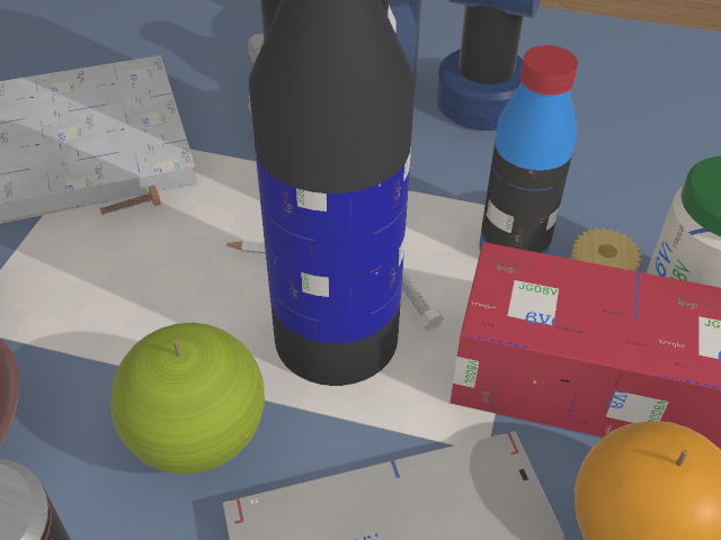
- i need the depth for the bolt at (133,201)
I need it in centimetres.
- 59.7 centimeters
- Between the bottle at (532,153) and the bolt at (133,201), how far is it? I need it in centimetres.
- 27.7 centimeters
- Find the depth of the spot at pixel (710,286). I need it in centimetres.
- 47.3 centimeters
